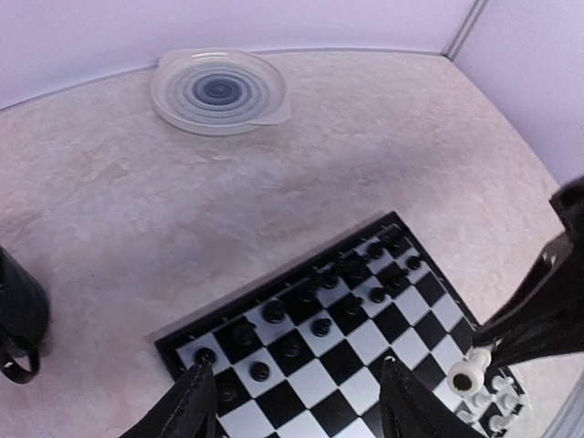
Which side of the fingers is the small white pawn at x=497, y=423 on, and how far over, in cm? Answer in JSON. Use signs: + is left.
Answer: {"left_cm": -21}
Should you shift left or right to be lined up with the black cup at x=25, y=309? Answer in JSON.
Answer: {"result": "left"}
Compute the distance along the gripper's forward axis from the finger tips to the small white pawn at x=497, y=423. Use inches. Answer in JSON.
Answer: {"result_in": 2}
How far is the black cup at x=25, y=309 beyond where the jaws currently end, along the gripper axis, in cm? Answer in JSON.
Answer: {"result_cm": 7}
